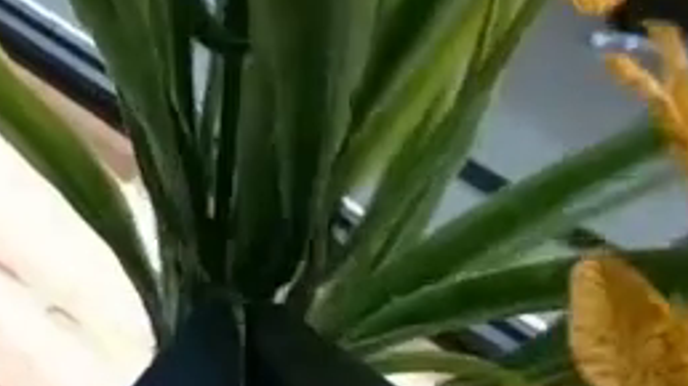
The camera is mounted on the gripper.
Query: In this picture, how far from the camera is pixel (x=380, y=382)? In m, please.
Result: 0.083
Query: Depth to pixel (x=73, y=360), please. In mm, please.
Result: 302
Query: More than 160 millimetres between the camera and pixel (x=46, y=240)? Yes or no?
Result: Yes.
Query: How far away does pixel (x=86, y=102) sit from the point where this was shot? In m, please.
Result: 0.392
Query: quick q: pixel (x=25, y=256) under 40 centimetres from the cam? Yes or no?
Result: Yes.
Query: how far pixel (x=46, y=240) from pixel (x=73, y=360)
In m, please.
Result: 0.057
